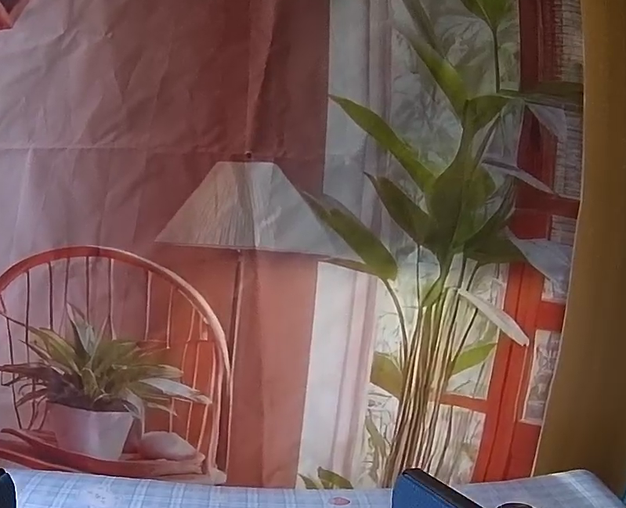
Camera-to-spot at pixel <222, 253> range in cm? 78.1 centimetres
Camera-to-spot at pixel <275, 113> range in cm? 75.4 centimetres
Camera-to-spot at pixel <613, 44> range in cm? 75.5 centimetres
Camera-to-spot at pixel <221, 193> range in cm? 77.1 centimetres
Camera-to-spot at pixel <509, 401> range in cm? 81.8 centimetres
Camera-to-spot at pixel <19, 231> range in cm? 76.2 centimetres
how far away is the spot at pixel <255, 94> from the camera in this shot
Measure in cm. 74.8 centimetres
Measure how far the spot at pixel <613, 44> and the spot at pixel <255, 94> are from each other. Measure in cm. 52.8 centimetres
